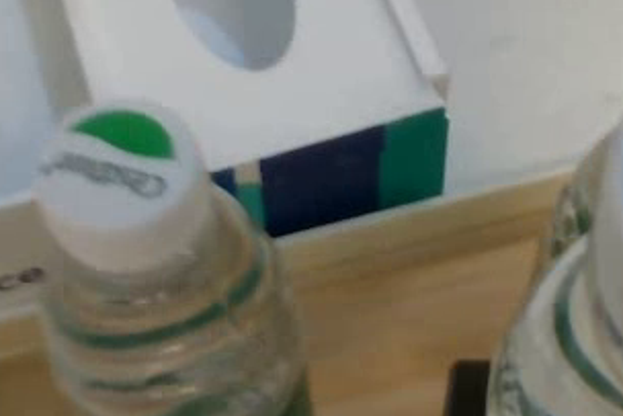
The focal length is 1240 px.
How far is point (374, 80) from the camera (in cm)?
39.3
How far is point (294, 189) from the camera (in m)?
0.402
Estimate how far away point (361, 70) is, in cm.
39.5
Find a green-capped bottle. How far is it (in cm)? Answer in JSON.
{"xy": [171, 318], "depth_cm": 25.6}
